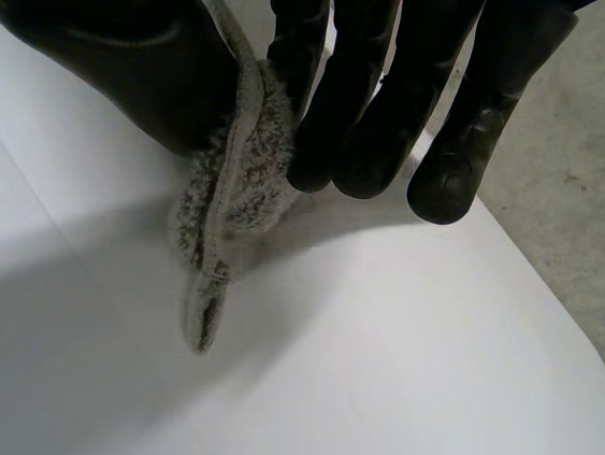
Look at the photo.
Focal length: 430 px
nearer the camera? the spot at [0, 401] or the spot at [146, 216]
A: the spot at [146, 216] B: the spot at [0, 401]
B
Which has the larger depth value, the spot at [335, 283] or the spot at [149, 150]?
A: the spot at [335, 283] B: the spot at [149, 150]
A
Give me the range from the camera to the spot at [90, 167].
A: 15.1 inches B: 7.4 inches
B
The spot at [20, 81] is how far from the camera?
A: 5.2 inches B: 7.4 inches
B
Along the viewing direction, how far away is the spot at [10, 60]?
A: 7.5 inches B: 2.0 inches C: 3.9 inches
A
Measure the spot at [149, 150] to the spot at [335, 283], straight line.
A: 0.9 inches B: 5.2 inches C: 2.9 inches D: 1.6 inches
B
